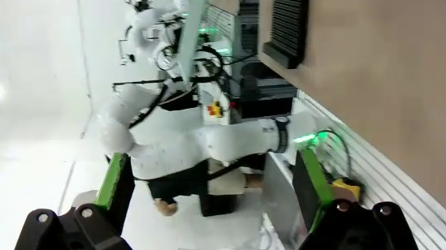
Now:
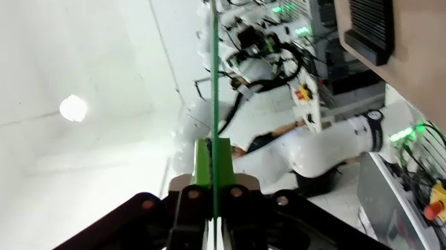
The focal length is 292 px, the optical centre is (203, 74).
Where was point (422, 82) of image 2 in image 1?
[325, 82]
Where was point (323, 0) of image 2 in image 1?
[246, 28]
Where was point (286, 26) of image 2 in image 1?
[209, 44]
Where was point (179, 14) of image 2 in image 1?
[106, 20]
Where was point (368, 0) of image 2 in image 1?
[289, 17]
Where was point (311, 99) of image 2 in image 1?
[222, 116]
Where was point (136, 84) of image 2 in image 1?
[51, 83]
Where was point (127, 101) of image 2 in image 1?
[39, 99]
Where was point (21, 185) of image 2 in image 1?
out of view
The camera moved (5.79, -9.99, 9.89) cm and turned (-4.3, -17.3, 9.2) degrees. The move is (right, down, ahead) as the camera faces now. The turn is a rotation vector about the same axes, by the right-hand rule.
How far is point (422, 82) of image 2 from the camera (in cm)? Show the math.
Same point in image 1: (325, 82)
Lens distortion: too large to triangulate
Depth by eye ≈ 43.2 cm
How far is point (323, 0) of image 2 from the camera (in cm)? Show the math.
Same point in image 1: (246, 28)
Lens distortion: too large to triangulate
Depth by eye ≈ 177.0 cm
